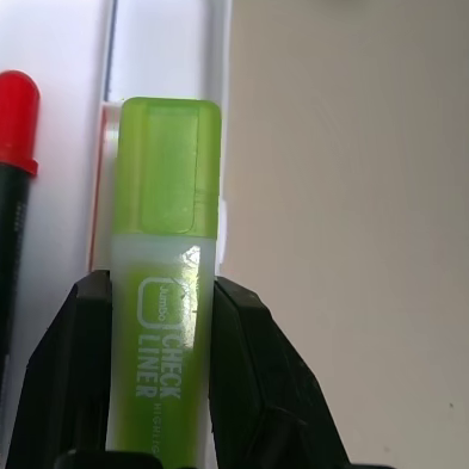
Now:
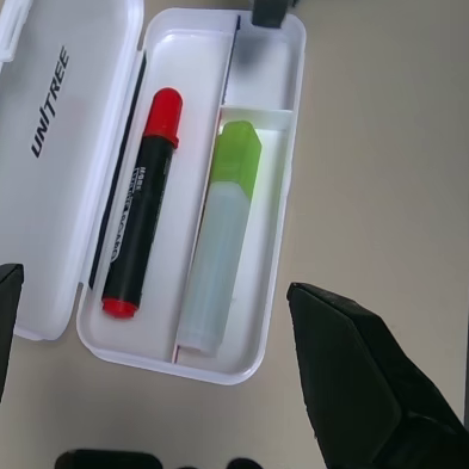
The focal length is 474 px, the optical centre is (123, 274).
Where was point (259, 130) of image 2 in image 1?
hidden
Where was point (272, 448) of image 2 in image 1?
out of view
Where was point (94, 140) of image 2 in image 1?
out of view
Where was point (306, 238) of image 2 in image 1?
hidden
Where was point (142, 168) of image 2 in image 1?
out of view
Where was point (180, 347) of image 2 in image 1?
out of view
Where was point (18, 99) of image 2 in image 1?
out of view
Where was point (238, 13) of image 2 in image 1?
out of view
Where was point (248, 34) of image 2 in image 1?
out of view
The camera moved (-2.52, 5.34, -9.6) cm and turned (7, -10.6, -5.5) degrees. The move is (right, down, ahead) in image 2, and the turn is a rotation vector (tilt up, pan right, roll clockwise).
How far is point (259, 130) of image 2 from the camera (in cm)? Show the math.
In image 1: hidden, so can't triangulate
Depth by eye ≈ 24.2 cm
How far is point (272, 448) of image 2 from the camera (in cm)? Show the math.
In image 1: out of view, so can't triangulate
Depth by eye ≈ 19.6 cm
